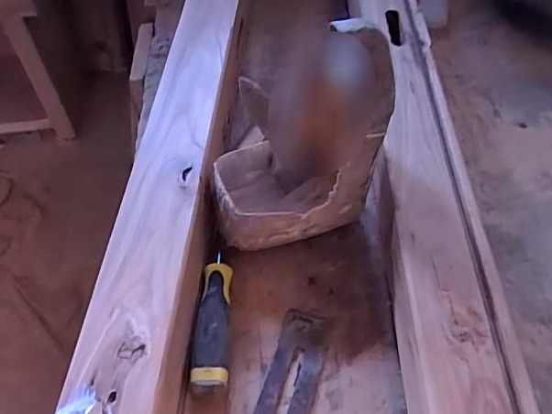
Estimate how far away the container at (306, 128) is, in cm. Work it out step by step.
Opposite edges: (339, 20), (271, 247)
Physical span: about 22.7 cm
Span in pixels = sqrt((339 - 271)^2 + (247 - 20)^2) = 237 px
Focal length: about 520 px
Depth = focal length * physical span / span in pixels = 520 * 22.7 / 237 = 49.8 cm
